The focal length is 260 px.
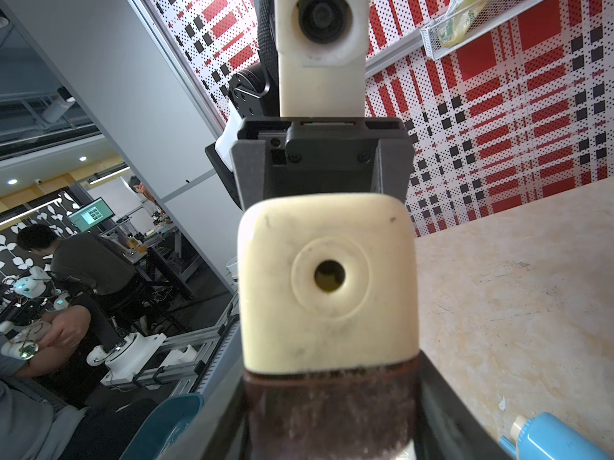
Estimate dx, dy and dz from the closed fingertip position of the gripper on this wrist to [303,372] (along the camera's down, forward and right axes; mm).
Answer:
(-15, -27, -10)

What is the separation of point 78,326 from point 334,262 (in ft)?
3.09

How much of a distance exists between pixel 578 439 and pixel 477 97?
23.00 inches

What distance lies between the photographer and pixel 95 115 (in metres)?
0.85

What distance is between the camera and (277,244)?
6.8cm

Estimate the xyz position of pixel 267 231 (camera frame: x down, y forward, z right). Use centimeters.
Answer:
(0.0, 6.8, -1.0)

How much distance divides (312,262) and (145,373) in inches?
39.28

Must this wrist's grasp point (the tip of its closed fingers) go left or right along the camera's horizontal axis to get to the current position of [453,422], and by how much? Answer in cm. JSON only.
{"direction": "right", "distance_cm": 2.4}

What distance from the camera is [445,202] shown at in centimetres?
68.7

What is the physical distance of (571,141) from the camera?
1.752 ft

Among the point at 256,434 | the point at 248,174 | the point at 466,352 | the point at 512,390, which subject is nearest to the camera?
the point at 256,434

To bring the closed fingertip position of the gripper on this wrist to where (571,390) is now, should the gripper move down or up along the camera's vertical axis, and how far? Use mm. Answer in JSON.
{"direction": "down", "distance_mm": 138}

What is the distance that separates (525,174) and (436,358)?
0.50 meters

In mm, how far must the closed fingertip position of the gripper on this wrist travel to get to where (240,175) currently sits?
98

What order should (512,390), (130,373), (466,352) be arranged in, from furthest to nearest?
1. (130,373)
2. (466,352)
3. (512,390)

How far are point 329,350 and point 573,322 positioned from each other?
48.3 cm

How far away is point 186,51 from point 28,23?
46.4 cm

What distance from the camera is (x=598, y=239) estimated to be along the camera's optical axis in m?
0.41

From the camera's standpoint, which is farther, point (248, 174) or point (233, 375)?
point (248, 174)

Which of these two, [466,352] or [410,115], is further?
[410,115]

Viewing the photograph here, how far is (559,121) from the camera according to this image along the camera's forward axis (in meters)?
0.52

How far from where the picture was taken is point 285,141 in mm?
155

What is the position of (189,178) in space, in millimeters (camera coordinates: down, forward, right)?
(-159, 886, -381)

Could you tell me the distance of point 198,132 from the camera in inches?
31.02

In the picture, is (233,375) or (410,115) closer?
(233,375)

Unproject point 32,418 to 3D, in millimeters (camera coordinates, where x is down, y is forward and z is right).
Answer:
(460, 755, -715)

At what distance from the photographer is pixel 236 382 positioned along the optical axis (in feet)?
0.26
